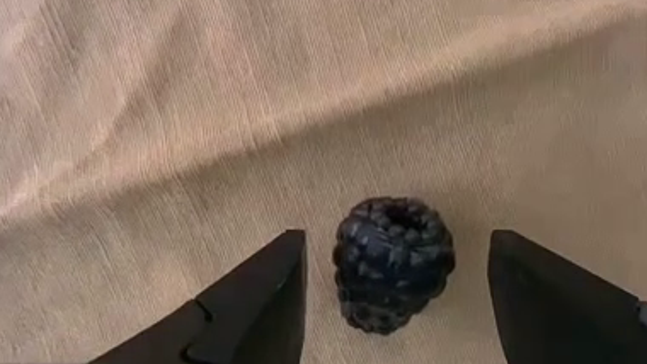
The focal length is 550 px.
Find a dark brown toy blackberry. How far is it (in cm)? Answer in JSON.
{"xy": [392, 266], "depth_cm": 10.0}
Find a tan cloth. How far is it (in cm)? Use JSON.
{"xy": [322, 22], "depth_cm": 11.0}
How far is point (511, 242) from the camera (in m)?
0.100
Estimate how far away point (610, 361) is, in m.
0.065
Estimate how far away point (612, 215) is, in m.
0.116
